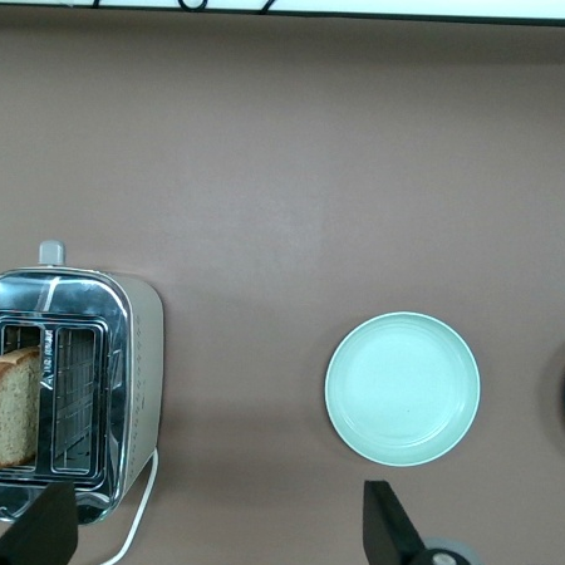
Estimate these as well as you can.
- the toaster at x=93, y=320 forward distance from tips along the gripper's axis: 29.6 cm
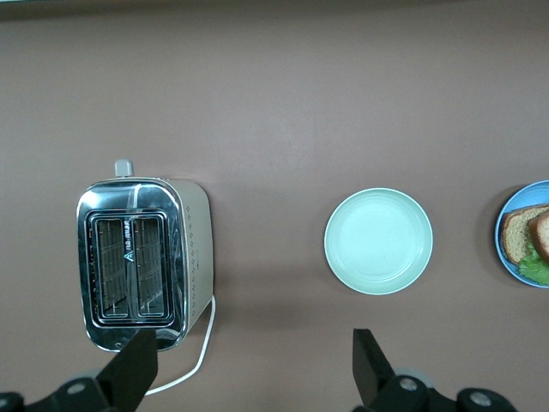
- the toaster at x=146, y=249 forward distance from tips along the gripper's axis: 32.2 cm
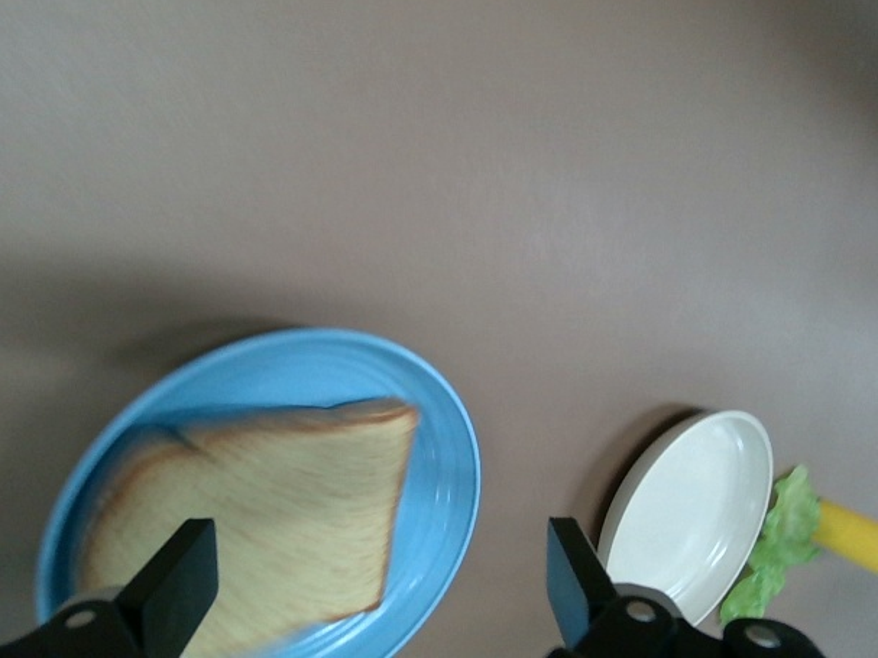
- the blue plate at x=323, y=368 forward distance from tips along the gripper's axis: 9.7 cm
